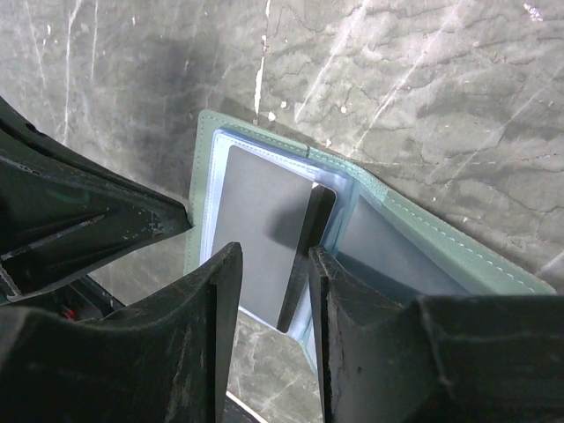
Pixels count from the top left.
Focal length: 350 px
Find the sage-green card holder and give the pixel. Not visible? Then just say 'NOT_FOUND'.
(x=476, y=256)
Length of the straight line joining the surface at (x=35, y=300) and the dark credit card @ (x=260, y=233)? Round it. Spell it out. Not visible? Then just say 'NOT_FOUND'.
twenty-nine centimetres
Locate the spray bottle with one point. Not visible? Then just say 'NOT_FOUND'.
NOT_FOUND
